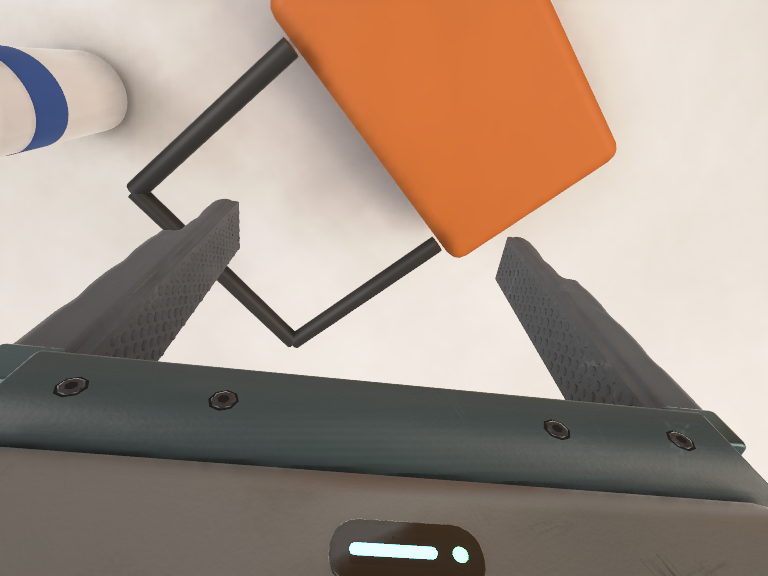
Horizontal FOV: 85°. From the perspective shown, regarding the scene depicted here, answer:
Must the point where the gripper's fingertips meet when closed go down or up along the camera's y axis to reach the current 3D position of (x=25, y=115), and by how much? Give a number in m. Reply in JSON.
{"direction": "up", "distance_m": 0.071}

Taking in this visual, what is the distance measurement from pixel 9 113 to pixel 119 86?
11.3 centimetres

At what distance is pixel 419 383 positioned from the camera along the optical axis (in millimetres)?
469

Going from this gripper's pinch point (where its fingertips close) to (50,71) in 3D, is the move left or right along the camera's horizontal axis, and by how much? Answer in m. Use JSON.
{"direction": "left", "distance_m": 0.194}

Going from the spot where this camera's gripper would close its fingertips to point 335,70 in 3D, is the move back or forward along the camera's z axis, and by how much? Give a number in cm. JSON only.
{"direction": "forward", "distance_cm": 3.5}

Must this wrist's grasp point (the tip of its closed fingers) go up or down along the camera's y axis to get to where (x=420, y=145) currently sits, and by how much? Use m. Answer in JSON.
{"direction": "up", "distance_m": 0.067}

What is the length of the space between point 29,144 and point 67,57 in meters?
0.08

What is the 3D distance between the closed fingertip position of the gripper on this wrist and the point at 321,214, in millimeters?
181

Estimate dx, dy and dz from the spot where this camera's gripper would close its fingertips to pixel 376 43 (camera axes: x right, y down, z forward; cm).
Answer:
(0.1, -11.5, 3.0)

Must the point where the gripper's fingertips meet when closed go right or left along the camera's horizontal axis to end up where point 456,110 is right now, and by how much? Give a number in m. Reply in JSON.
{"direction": "right", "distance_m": 0.049}

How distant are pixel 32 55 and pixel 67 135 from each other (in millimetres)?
46

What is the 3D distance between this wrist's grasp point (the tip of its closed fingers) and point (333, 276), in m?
0.20

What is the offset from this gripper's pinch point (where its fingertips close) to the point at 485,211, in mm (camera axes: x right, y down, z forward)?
(74, -29, 78)

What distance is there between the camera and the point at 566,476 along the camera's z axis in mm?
67

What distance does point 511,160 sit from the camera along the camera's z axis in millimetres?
269

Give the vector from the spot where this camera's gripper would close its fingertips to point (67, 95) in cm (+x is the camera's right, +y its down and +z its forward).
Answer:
(-19.0, -9.6, 5.3)

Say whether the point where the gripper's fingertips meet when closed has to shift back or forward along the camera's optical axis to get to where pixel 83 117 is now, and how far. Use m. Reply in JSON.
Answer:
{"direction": "forward", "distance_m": 0.071}

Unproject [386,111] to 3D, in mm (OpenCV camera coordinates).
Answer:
(2, -106, 254)

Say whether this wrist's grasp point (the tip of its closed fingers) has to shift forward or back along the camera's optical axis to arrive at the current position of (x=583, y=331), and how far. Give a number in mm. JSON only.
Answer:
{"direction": "back", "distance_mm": 74}

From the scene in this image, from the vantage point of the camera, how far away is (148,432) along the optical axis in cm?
6.3
